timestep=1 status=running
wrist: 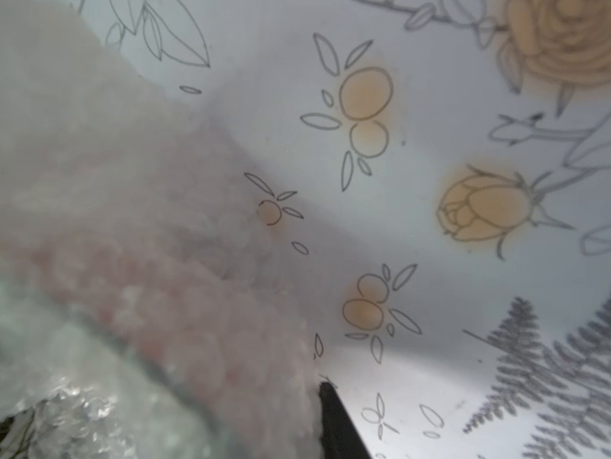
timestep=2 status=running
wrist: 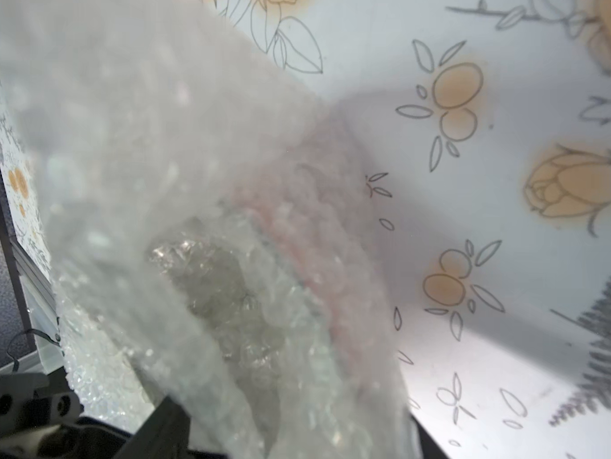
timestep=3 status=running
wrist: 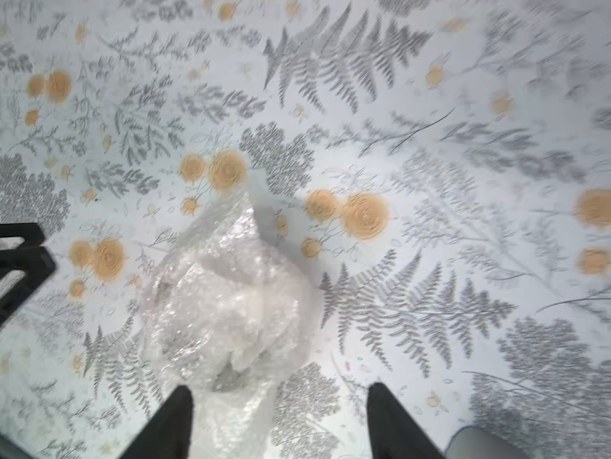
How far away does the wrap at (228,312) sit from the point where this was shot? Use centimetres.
23.2 centimetres
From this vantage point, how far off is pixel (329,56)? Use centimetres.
29.5 centimetres
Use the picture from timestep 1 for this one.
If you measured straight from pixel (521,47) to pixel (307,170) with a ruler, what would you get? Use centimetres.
5.2 centimetres
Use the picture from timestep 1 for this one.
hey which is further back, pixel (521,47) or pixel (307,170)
pixel (307,170)
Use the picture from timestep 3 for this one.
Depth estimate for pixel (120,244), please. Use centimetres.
32.3 centimetres
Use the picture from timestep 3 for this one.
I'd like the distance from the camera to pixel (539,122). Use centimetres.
26.5 centimetres
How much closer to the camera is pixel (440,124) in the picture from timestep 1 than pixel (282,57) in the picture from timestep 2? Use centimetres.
4.4 centimetres
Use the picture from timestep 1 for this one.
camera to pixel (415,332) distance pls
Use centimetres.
9.5 centimetres
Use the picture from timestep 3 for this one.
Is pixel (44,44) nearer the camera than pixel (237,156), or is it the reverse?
pixel (237,156)
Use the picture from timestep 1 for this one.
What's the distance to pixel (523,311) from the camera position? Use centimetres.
8.4 centimetres
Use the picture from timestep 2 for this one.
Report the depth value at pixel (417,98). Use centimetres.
9.8 centimetres
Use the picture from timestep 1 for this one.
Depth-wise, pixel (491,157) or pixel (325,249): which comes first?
pixel (491,157)
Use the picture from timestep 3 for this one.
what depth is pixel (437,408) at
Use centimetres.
26.5 centimetres
